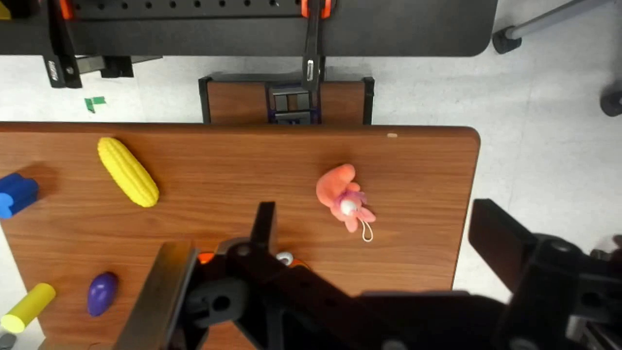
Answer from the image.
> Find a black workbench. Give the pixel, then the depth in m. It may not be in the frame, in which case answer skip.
(413, 29), 0.352 meters
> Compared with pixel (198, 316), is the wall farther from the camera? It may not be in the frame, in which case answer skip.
skip
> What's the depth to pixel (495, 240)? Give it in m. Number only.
0.141
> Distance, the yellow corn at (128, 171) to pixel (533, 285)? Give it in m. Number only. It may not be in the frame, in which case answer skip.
0.426
